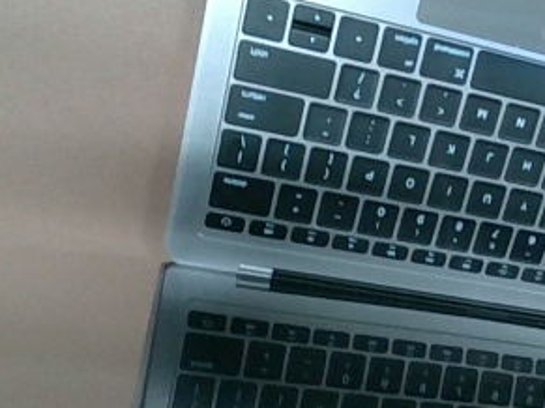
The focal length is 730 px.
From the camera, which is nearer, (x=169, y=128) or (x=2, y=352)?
(x=169, y=128)

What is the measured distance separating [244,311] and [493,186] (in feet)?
0.42

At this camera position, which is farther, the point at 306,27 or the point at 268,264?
the point at 268,264

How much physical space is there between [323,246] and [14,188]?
0.13 metres

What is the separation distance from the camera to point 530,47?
30.6cm

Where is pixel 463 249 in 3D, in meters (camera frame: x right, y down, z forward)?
(0.089, 0.021, 0.330)

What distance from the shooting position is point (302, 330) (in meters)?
0.26

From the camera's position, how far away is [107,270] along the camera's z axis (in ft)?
1.06

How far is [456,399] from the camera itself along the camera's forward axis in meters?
0.21

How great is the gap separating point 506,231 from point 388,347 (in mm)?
118

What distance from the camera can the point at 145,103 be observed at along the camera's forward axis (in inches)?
12.06

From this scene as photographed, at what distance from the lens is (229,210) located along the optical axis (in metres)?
0.32

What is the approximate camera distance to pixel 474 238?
0.33 metres

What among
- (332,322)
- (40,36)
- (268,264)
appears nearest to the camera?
(332,322)

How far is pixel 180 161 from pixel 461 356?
14.3cm

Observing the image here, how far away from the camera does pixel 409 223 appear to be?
1.063ft

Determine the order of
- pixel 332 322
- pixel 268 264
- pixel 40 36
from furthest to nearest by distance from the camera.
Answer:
1. pixel 268 264
2. pixel 40 36
3. pixel 332 322

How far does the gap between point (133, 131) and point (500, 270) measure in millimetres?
178

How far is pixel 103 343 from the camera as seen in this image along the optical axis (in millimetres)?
334

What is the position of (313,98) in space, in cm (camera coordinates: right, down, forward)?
(1.8, -4.4, 30.5)

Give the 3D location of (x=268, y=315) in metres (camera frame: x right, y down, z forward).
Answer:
(-0.001, 0.043, 0.280)

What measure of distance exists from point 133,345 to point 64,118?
105 millimetres
